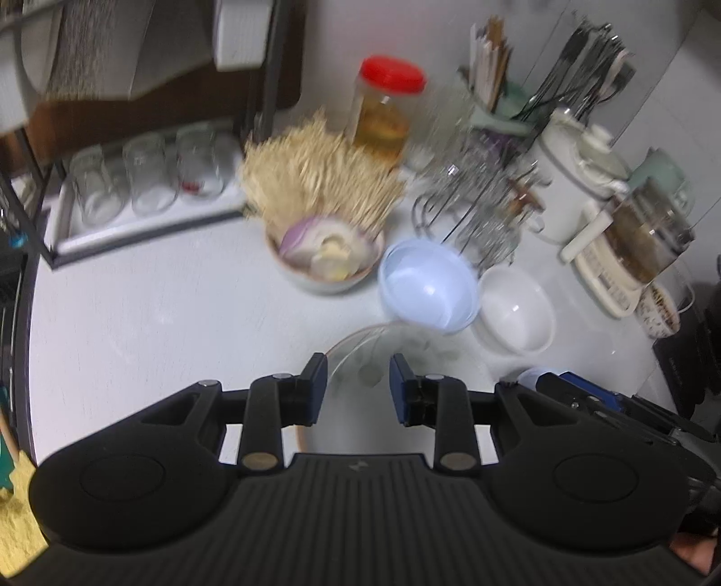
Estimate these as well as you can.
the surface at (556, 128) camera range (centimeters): 42.3
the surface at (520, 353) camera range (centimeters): 34.4
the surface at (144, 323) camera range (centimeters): 28.6
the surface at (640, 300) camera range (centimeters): 49.4
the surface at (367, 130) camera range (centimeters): 43.3
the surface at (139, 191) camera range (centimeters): 33.7
